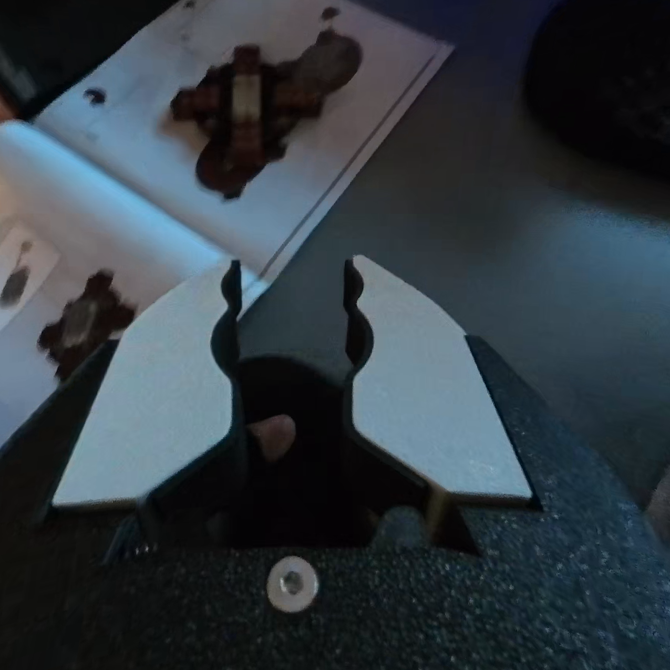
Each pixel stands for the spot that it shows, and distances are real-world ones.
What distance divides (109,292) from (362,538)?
0.532ft

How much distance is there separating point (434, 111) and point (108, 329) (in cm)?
22.3

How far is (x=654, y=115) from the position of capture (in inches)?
9.53

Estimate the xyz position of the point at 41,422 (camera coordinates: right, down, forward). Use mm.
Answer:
(-52, 15, 72)

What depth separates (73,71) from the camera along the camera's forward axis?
0.745ft

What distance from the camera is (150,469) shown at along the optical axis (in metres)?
0.07

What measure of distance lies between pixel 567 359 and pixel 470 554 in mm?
183

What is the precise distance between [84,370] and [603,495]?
0.09 meters

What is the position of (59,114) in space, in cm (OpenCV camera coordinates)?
(-16.5, -13.2, 22.5)

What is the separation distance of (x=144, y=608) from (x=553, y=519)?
5.5cm

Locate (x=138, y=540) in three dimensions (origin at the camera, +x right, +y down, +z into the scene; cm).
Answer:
(-3.0, 3.0, 6.5)

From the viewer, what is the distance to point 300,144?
23.6 centimetres

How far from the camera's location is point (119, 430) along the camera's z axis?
0.237 feet

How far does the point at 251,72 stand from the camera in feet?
0.77

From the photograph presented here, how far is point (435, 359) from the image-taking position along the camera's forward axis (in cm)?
9.0

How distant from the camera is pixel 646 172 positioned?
0.25 metres

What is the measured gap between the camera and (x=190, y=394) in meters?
0.08
